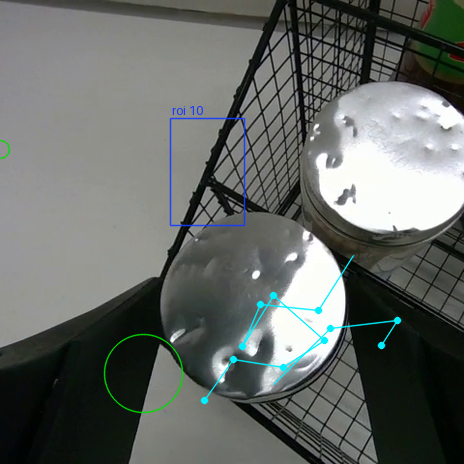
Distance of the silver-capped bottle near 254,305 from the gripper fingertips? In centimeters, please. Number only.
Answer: 4.2
